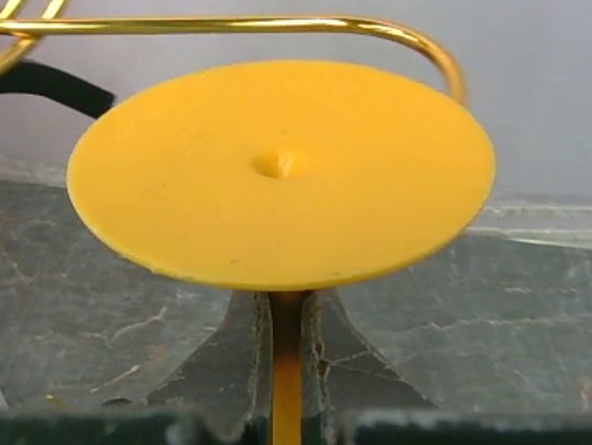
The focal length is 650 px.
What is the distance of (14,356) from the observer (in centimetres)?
44.2

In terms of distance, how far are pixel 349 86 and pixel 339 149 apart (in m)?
0.02

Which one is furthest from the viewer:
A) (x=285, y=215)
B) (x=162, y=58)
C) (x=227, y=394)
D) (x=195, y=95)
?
(x=162, y=58)

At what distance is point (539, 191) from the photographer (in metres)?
0.44

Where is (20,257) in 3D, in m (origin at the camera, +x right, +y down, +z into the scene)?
(-0.216, 0.027, 0.507)

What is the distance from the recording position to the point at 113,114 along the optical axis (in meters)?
0.12

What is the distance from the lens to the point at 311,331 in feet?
0.34

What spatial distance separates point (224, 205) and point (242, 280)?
17 mm

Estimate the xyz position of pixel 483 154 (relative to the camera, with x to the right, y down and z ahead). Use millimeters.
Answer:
(33, -12, 112)

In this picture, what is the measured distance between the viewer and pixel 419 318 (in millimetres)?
417

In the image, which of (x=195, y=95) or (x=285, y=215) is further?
(x=195, y=95)

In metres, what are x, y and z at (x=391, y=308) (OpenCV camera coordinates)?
(0.062, 0.056, 0.424)

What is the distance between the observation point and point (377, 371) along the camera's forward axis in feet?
0.29

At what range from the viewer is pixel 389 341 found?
40.7cm

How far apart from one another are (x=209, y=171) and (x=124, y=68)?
0.36m

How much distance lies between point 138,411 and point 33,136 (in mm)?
541

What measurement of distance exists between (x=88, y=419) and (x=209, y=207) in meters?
0.07

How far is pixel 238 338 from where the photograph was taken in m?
0.10

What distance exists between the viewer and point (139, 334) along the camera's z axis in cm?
43.9

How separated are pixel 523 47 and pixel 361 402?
331 millimetres

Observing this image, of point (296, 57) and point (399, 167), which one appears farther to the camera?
point (296, 57)

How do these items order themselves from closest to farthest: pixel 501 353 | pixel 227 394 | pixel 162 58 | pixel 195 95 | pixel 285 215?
pixel 227 394
pixel 285 215
pixel 195 95
pixel 501 353
pixel 162 58

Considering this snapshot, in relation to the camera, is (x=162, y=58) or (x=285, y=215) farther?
(x=162, y=58)
